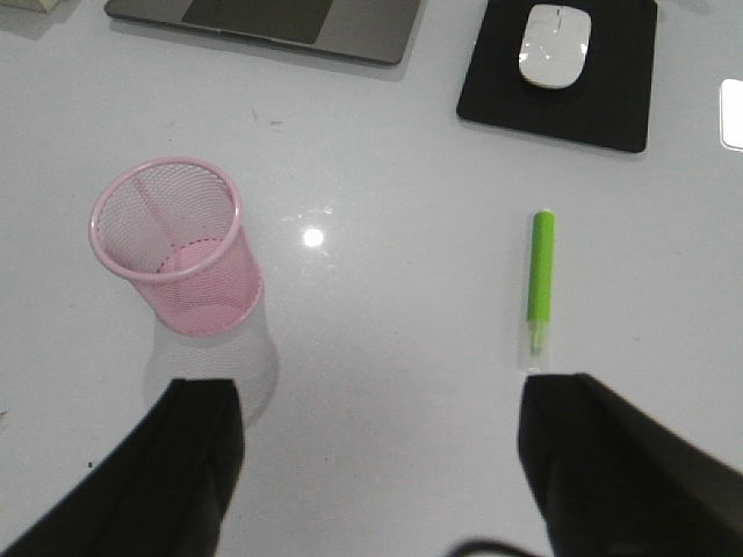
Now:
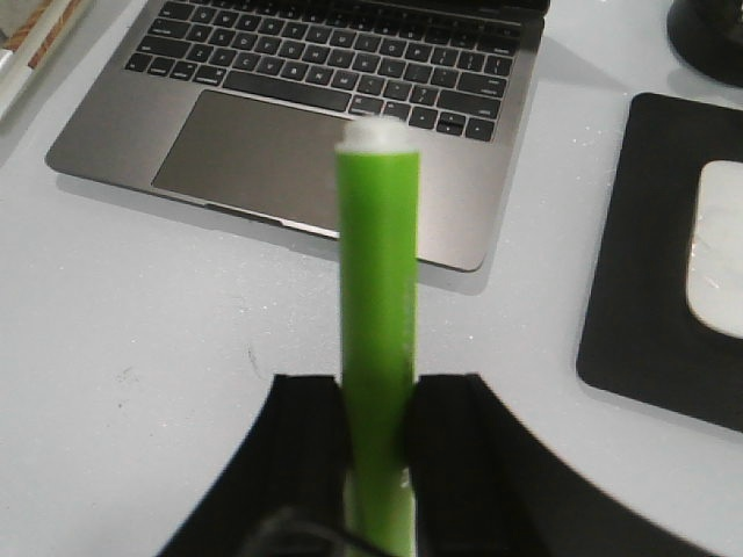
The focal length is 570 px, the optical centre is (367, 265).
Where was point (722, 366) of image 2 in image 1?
[540, 106]
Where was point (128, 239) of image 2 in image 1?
[166, 55]
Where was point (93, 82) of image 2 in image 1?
out of view
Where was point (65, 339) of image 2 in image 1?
[129, 108]
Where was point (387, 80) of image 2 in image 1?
out of view
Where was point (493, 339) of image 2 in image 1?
[407, 100]
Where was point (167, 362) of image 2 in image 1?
[199, 118]
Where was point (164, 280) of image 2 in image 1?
[193, 76]
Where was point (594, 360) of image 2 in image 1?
[467, 106]
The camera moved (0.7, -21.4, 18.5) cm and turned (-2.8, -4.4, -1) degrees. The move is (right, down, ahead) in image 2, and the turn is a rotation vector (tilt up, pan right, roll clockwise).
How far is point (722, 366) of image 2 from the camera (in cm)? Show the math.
In image 1: (540, 106)
Lens distortion: small
Without the rotation = (540, 106) rotated by (2.8, 4.4, 1) degrees = (595, 74)
Disparity in y = 74 − 366 = -292 px
Pixels from centre = 74 − 265 = -191 px
Depth = (focal length × move down − pixels from centre × move ahead) ÷ disparity = (570 × (-21.4) − (-191) × 18.5) ÷ (-292) = (-12198 − (-3533.5)) ÷ (-292) = -8664.5 ÷ (-292) = 29.7 cm
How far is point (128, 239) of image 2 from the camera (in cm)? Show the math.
In image 1: (166, 55)
Lens distortion: small
Without the rotation = (166, 55) rotated by (2.8, 4.4, 1) degrees = (215, 25)
Disparity in y = 25 − 239 = -214 px
Pixels from centre = 25 − 265 = -240 px
Depth = (focal length × move down − pixels from centre × move ahead) ÷ disparity = (570 × (-21.4) − (-240) × 18.5) ÷ (-214) = (-12198 − (-4440)) ÷ (-214) = -7758 ÷ (-214) = 36.3 cm
